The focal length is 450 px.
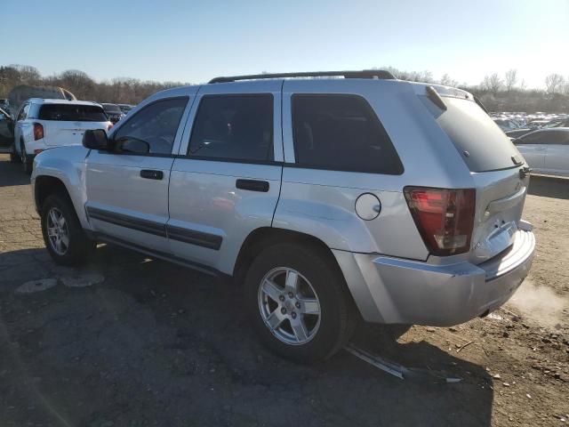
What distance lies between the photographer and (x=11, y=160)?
1389cm

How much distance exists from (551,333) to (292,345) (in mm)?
2225

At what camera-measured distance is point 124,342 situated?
3324 mm

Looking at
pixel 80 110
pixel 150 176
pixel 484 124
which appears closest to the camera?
pixel 484 124

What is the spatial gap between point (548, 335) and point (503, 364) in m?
0.73

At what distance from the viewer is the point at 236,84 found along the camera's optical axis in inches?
138

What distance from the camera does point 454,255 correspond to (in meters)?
2.51

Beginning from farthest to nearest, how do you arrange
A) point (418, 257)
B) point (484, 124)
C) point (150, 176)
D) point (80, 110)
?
1. point (80, 110)
2. point (150, 176)
3. point (484, 124)
4. point (418, 257)

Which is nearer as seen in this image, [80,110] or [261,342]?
[261,342]

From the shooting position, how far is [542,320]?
390 centimetres

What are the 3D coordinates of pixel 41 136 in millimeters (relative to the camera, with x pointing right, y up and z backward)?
(-5441, 1721, -10039)

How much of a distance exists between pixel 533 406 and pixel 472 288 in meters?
0.95

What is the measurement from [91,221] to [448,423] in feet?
12.0

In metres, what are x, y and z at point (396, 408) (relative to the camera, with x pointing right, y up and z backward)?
(0.67, -1.16, -2.68)

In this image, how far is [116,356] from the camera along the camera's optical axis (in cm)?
314

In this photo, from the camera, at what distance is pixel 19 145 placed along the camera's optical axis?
38.0 ft

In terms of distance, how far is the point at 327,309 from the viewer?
2.85 metres

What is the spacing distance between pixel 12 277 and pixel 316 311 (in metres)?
3.31

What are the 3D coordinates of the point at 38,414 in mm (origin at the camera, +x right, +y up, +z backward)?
(-1384, -1133, -2525)

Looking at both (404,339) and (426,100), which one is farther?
(404,339)

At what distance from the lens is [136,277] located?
15.1 feet

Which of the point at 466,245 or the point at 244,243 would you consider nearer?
the point at 466,245

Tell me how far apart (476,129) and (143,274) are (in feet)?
11.4
